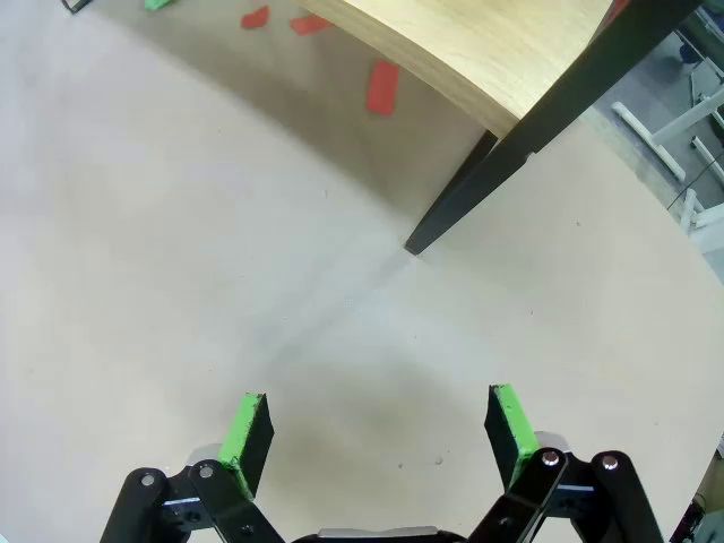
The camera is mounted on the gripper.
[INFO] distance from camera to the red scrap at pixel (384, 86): 0.286 meters
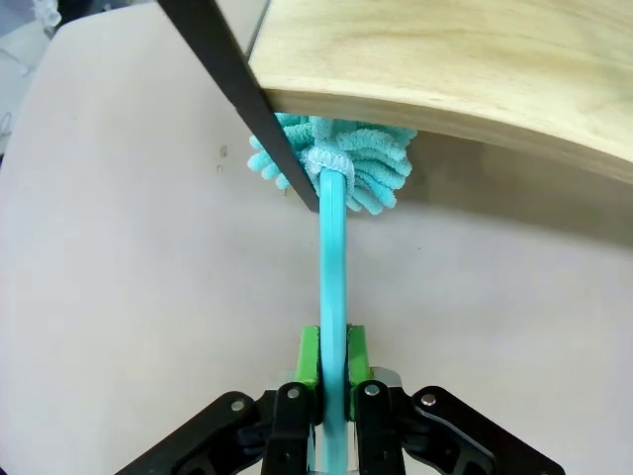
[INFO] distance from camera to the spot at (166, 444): 0.081 meters
